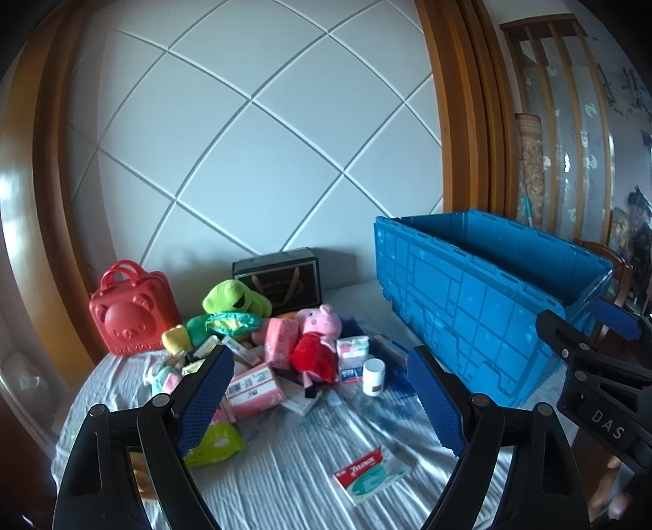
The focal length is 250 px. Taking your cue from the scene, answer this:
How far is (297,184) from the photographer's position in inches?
32.63

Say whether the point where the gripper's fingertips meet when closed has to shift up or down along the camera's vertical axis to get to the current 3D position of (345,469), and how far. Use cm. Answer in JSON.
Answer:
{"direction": "down", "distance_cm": 28.6}

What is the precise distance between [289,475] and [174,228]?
0.808 metres

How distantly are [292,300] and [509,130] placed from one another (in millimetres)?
1275

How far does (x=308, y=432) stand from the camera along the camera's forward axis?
1.407 ft

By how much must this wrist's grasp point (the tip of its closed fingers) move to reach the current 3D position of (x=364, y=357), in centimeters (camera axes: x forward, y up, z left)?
(41.3, -14.3, -9.7)

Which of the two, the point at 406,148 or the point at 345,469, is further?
the point at 406,148

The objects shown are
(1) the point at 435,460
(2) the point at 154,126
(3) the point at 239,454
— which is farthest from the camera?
(2) the point at 154,126

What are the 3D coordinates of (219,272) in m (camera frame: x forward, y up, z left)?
(0.863, 0.024, 0.371)

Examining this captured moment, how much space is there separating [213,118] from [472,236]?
38.61 inches

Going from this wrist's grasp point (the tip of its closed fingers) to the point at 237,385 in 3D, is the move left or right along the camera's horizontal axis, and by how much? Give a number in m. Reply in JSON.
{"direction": "left", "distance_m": 0.178}

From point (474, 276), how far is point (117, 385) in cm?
93.6

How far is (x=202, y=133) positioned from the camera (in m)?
0.667

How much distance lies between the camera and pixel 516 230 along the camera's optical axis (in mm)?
579

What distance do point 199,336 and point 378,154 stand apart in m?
0.875

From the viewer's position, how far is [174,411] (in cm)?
6.7

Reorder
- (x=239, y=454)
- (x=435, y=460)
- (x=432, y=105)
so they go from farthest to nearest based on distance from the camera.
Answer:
(x=432, y=105), (x=239, y=454), (x=435, y=460)

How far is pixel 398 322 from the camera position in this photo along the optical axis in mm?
735

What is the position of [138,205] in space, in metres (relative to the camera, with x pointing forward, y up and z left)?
(0.682, 0.257, 0.640)

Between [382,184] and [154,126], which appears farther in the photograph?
[382,184]

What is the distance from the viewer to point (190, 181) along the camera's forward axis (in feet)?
2.354

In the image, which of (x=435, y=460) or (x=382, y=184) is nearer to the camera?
(x=435, y=460)

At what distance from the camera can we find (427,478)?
11.76 inches

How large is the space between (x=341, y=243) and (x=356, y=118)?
1.602ft

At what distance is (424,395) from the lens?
9.4cm

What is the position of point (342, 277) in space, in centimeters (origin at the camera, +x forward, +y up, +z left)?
(101.1, 0.7, -8.3)

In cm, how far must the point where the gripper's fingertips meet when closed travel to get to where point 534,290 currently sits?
31.6
